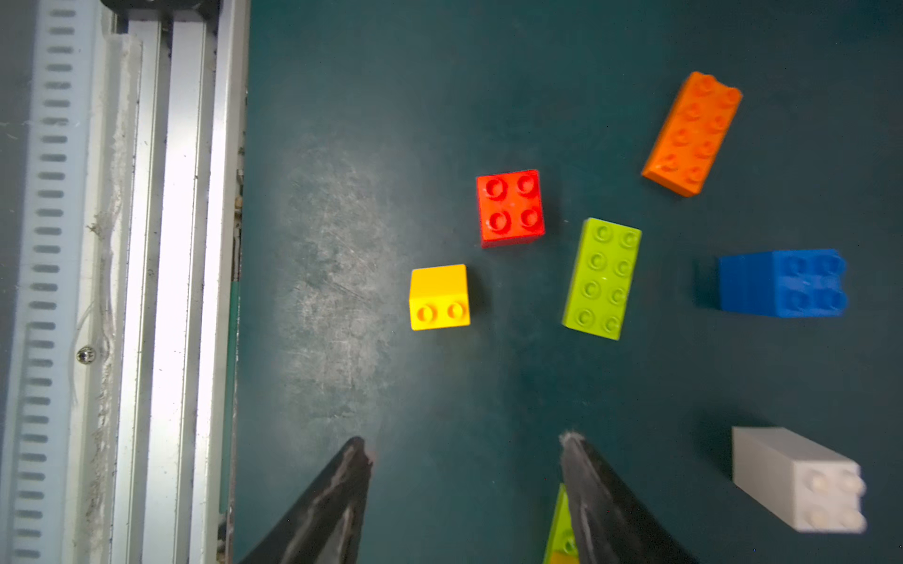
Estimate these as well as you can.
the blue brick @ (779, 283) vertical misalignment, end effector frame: up: 14 mm
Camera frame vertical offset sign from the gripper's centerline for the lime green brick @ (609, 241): up
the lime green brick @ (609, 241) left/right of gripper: right
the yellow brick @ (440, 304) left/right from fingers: left: 13 mm
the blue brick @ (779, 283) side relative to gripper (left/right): right
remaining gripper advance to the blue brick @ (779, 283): 82 mm
